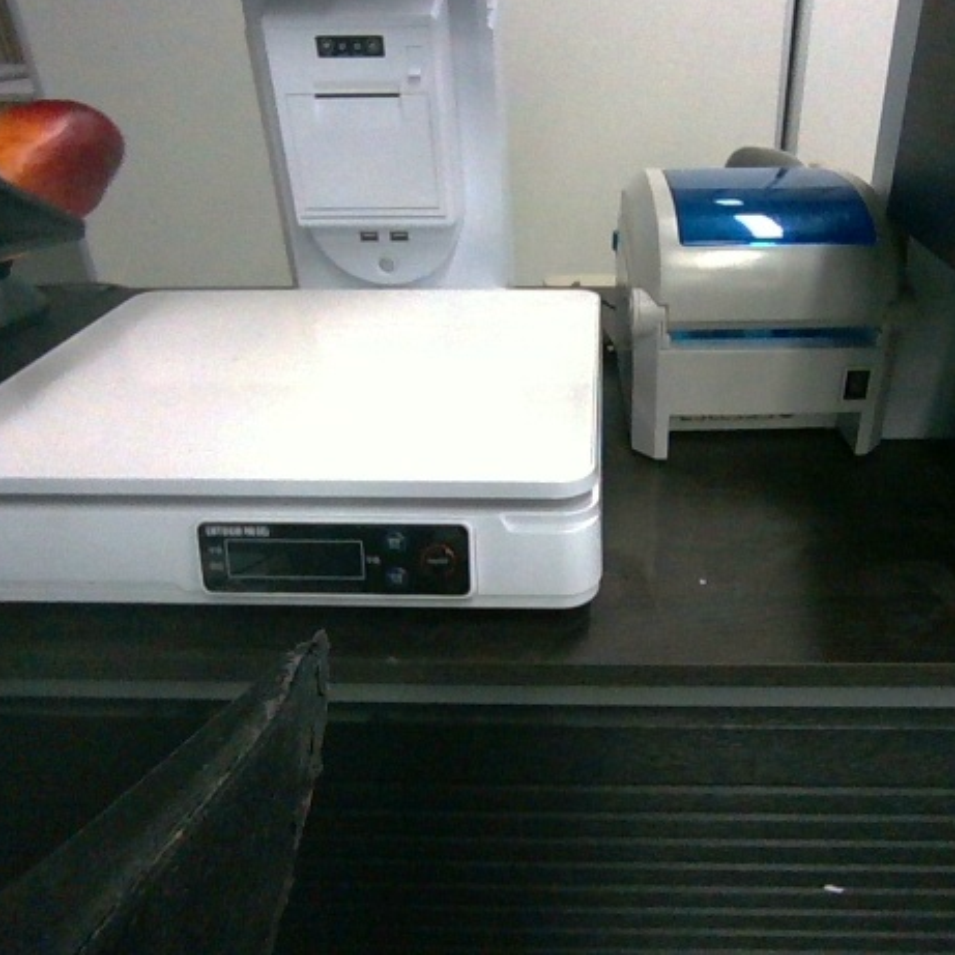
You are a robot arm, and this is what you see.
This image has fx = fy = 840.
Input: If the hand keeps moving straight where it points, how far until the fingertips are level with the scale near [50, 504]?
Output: Close to 258 millimetres.
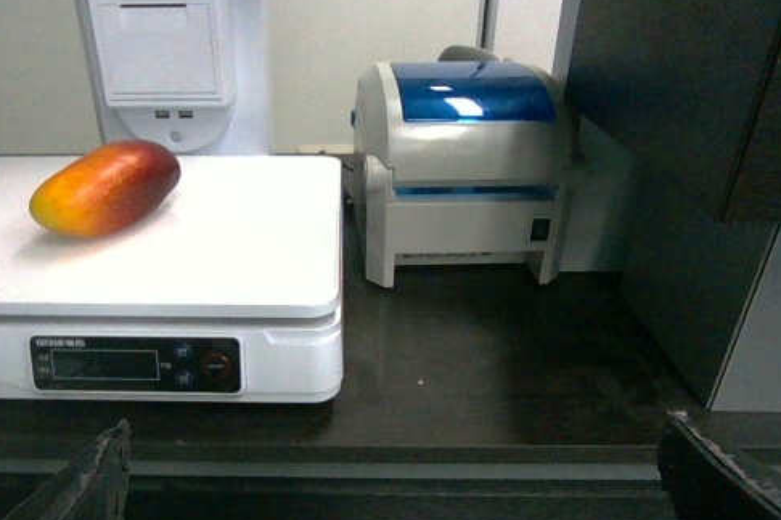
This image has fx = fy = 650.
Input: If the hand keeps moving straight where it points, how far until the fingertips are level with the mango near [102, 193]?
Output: Close to 342 millimetres.
